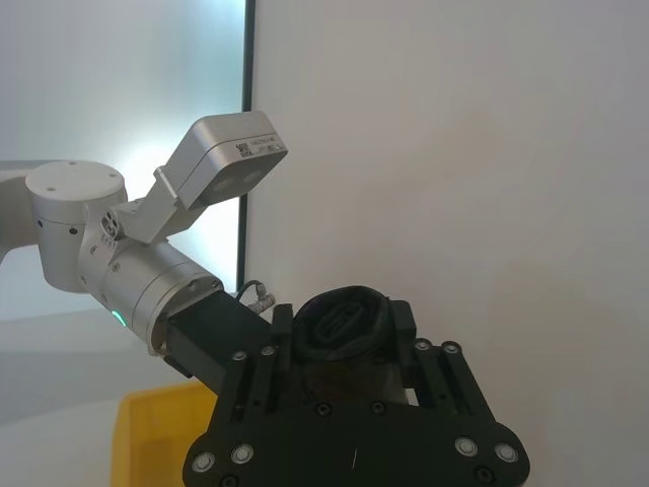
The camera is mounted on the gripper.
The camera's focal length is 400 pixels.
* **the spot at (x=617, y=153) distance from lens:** 243mm.
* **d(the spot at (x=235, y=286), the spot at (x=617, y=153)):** 862mm.
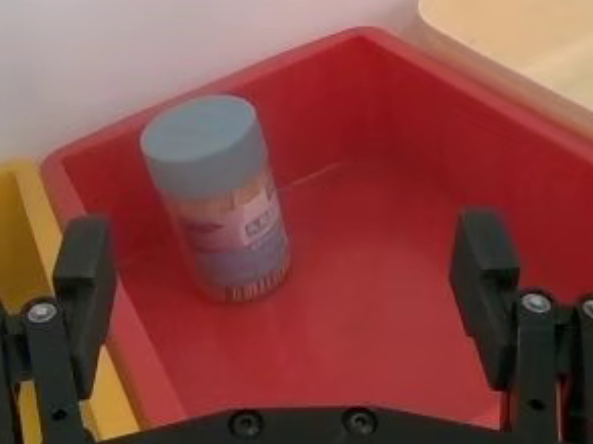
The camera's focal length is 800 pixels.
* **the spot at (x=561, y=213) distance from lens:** 320mm.
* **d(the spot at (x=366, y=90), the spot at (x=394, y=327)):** 139mm.
